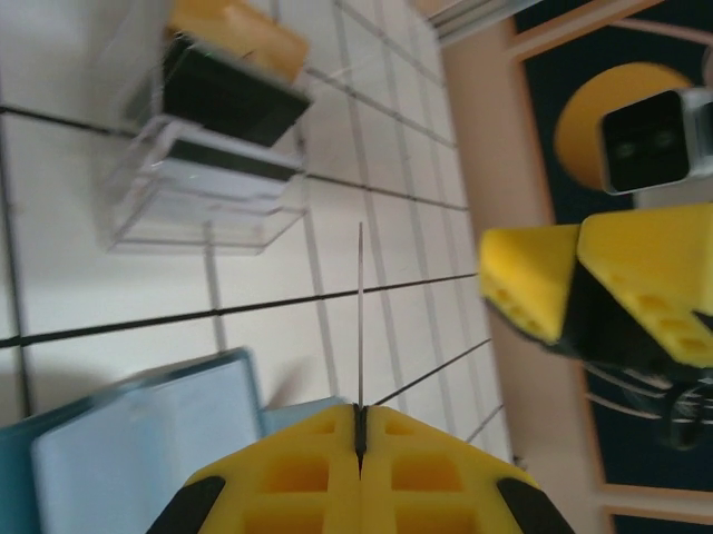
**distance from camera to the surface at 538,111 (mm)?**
679 millimeters

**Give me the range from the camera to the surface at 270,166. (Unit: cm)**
25.2 centimeters

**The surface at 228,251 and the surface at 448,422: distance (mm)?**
343 millimeters

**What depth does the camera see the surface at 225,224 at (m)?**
0.260 meters

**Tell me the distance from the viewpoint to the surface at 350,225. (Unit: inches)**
15.6 inches

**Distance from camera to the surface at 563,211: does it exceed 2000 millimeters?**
no

